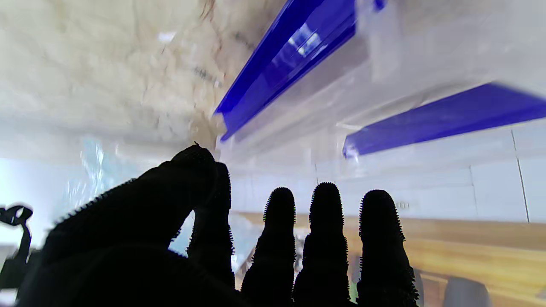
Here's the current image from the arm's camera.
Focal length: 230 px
**Please report the distance between the lens and the spot at pixel (x=220, y=13).**
Approximately 12.3 cm.

**Where along the depth axis is the spot at pixel (x=360, y=22), counting from the camera?**
Approximately 12.4 cm.

**The spot at pixel (x=81, y=119) and the spot at pixel (x=99, y=22): which one is nearer to the camera?**
The spot at pixel (x=99, y=22).

**I'd like the distance from the camera to the spot at pixel (x=494, y=204).**
Approximately 30.7 cm.

**I'm trying to figure out if the spot at pixel (x=495, y=201) or the spot at pixel (x=252, y=41) is closer to the camera. Which?**
The spot at pixel (x=252, y=41).

**Give an estimate of the distance between the spot at pixel (x=99, y=22) and the spot at pixel (x=220, y=13).**
Approximately 7.2 cm.

